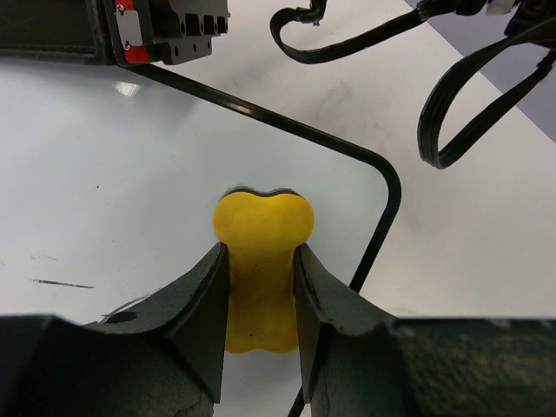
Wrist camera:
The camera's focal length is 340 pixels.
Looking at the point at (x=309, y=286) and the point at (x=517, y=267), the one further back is the point at (x=517, y=267).
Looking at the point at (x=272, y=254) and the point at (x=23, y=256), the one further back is the point at (x=23, y=256).
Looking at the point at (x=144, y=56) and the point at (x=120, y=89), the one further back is the point at (x=120, y=89).
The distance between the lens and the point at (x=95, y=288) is 15.8cm.
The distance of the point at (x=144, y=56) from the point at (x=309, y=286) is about 8.7cm.
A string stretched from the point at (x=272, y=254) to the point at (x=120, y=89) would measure 9.0cm.
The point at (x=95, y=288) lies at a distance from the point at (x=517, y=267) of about 36.1cm.
